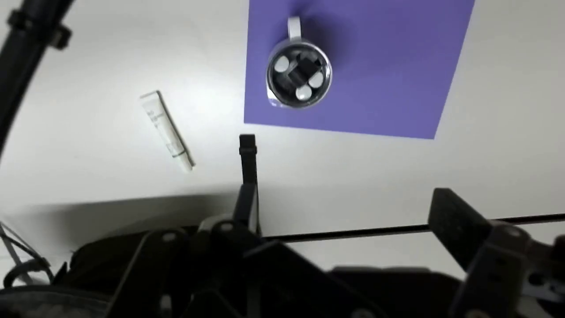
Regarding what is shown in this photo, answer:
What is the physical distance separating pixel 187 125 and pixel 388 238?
0.447m

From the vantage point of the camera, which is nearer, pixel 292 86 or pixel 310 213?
pixel 292 86

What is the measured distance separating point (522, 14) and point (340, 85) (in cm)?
28.6

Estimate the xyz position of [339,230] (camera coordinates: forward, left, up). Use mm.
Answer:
(645, -110, -140)

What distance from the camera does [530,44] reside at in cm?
50.4

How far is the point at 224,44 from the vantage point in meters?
0.489

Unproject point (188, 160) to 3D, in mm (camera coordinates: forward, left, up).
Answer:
(562, 167, 0)

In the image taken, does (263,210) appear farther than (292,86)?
Yes

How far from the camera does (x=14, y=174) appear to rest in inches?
22.50

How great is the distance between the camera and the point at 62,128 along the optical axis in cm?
53.8

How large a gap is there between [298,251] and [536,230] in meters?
0.485

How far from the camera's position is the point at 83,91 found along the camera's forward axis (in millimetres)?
513

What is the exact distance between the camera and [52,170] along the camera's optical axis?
57.0cm

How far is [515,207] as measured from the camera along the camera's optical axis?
63.5cm

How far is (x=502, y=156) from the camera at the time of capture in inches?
23.05

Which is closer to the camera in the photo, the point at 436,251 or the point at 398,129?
the point at 398,129

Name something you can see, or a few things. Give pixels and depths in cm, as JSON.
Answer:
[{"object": "dark slider", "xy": [305, 70], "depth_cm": 41.7}]

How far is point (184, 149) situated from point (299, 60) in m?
0.262
